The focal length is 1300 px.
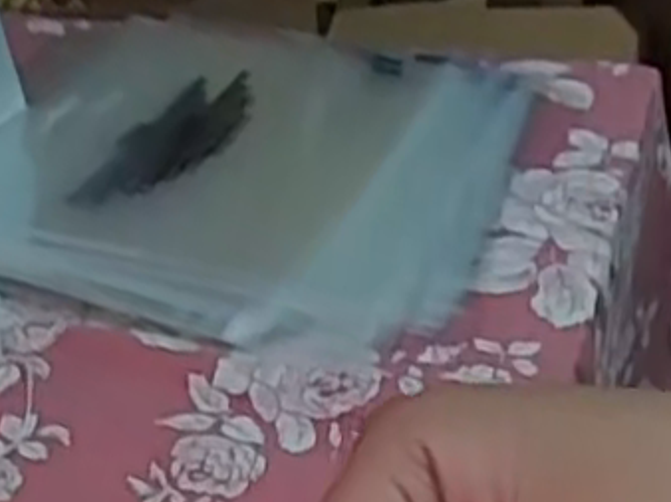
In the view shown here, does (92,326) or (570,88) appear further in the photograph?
(570,88)

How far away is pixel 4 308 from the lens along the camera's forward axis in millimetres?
543

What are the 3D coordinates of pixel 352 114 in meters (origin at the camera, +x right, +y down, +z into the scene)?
(0.008, -0.065, 0.623)

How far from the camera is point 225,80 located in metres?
0.67

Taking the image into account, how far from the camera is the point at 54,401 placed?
49.5 cm

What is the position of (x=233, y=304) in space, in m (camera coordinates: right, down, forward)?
(-0.041, 0.022, 0.523)

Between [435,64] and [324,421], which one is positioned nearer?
[324,421]

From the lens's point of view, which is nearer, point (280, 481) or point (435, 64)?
point (280, 481)

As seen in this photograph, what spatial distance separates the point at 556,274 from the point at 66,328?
202mm

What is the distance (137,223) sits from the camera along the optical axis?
56.2 cm

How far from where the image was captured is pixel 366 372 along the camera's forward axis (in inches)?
19.35

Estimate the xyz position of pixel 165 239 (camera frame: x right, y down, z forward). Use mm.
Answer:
(-72, -5, 551)

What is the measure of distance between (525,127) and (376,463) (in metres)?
0.38

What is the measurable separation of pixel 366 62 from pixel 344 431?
0.835 ft

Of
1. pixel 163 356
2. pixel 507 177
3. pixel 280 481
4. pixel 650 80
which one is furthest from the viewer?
pixel 650 80

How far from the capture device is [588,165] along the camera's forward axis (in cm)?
60.1

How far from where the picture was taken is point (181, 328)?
0.52 meters

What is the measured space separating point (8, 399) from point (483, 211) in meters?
0.22

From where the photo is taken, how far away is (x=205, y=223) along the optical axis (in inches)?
21.84

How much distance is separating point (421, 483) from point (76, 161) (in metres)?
0.41

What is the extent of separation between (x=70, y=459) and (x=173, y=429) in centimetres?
3.9

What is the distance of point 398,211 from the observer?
0.57m

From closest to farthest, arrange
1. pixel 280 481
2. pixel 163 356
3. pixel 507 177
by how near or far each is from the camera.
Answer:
1. pixel 280 481
2. pixel 163 356
3. pixel 507 177
